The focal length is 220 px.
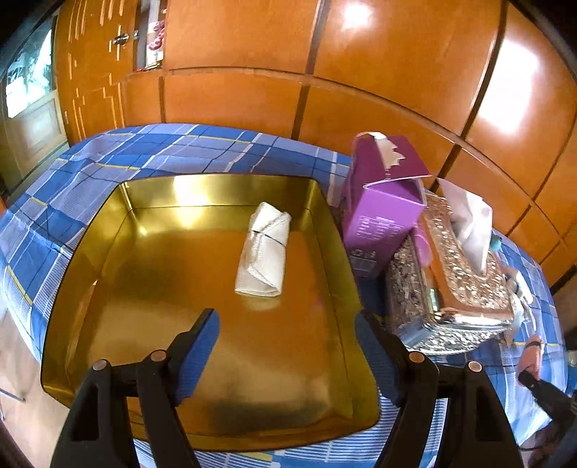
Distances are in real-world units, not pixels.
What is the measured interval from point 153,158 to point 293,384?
447 millimetres

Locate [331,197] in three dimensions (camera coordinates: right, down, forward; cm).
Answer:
(7.1, -8.4, 33.7)

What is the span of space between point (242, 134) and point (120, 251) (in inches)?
14.31

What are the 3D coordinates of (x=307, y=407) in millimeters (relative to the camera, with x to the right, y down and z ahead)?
(17, 132, 152)

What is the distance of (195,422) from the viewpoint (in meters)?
0.131

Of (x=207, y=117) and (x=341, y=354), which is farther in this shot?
(x=207, y=117)

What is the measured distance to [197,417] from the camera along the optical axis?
0.440 ft

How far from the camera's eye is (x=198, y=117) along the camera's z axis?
18.54 inches

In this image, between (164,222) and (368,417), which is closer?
(368,417)

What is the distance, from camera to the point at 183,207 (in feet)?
0.917

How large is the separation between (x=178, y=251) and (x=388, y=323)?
24.2cm

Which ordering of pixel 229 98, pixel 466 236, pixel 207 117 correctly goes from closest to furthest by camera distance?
pixel 466 236
pixel 229 98
pixel 207 117

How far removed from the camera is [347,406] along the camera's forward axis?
0.153 meters

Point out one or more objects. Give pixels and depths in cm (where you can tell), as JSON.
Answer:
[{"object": "gold tray", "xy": [90, 259]}, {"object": "ornate silver tissue box", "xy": [458, 288], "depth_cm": 13.2}, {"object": "purple box", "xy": [382, 202], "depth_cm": 16.6}]

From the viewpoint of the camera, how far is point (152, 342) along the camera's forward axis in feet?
0.550

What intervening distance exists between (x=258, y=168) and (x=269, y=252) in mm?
192

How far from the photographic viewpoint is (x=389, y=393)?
0.064 metres

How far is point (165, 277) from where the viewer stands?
0.697ft
